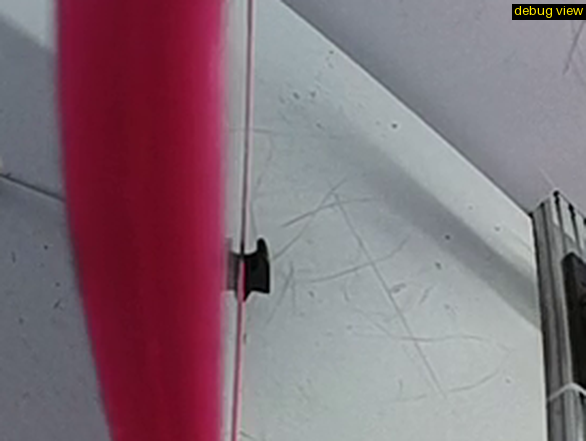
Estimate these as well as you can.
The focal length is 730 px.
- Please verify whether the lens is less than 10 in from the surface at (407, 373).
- No
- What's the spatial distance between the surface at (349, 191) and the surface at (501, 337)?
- 6.8 in
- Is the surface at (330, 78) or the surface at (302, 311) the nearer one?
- The surface at (302, 311)
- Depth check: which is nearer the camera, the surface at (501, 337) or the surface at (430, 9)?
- The surface at (501, 337)
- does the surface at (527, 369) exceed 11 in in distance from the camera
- Yes
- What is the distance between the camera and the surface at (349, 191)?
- 22.1 in
